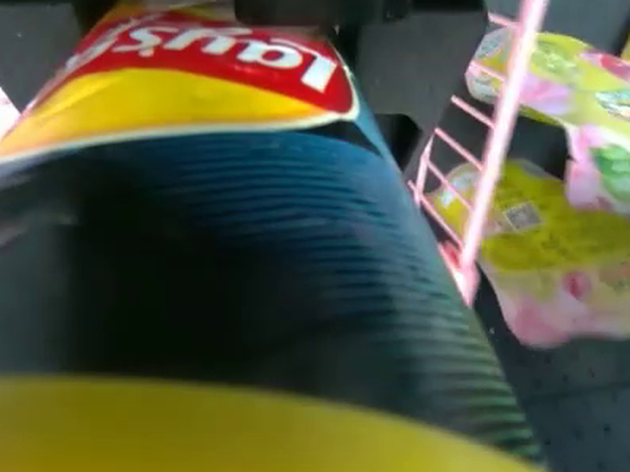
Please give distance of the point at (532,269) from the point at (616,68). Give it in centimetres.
16.0 cm
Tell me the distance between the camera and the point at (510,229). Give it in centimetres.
37.7 cm
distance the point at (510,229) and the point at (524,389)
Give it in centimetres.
11.6 cm
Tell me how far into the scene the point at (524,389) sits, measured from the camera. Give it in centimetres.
31.6 cm
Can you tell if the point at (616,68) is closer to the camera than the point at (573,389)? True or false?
False
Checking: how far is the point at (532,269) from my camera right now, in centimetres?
35.8 cm
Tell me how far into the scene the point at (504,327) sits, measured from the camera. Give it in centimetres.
33.5 cm
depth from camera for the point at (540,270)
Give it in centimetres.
35.8 cm
